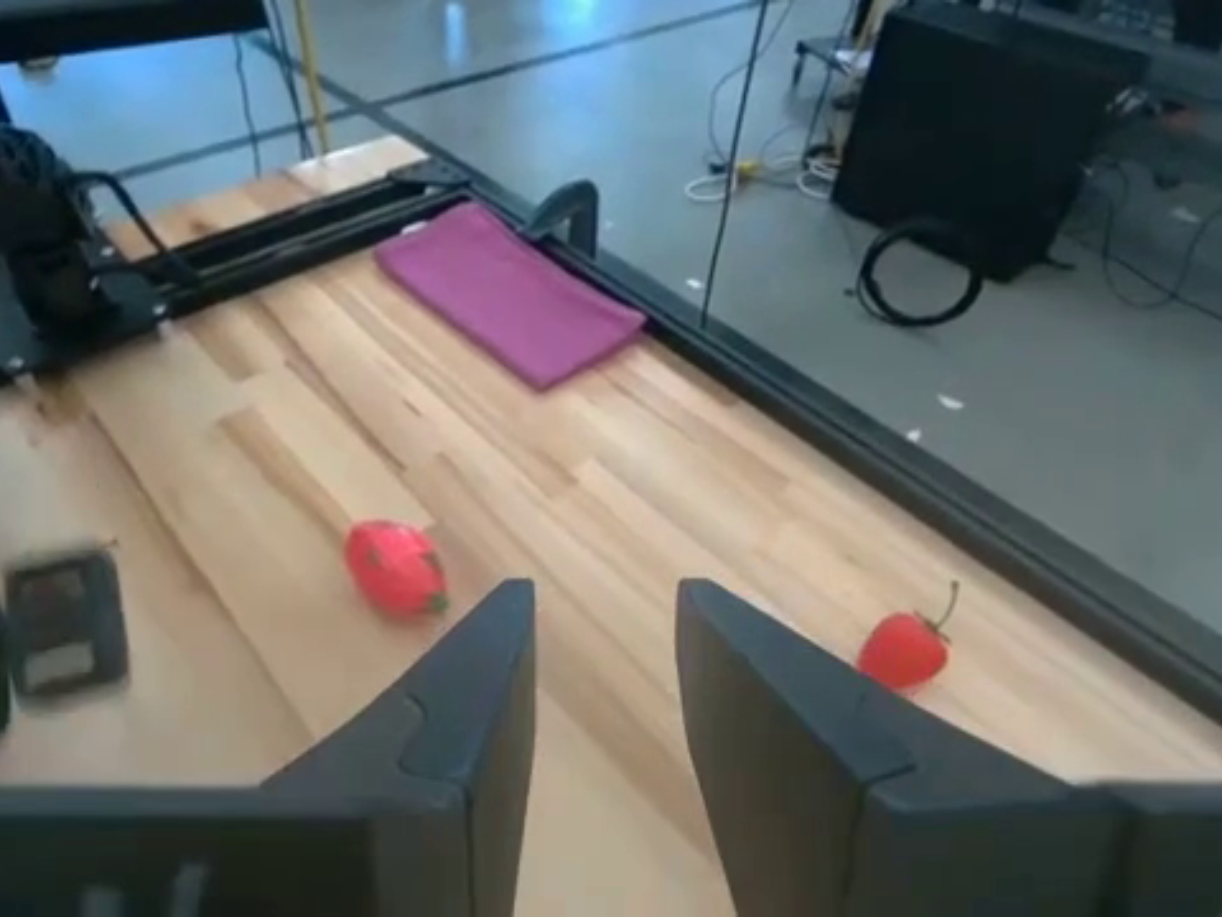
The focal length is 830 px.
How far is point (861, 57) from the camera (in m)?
3.134
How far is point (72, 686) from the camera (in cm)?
28.5
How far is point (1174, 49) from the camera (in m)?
2.066
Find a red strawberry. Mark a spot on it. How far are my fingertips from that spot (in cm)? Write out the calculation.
Where the fingertips would meet: pixel (618, 602), depth ≈ 10.9 cm
Red strawberry: pixel (905, 650), depth ≈ 45.1 cm
Ahead = object depth − fingertip depth = 45.1 − 10.9 = 34.2 cm
Right of the fingertips ≈ 19.1 cm
Down from the fingertips ≈ 8.5 cm
Straight-line distance = √(ahead² + right² + down²) = √(34.2² + 19.1² + 8.5²) = 40.1 cm
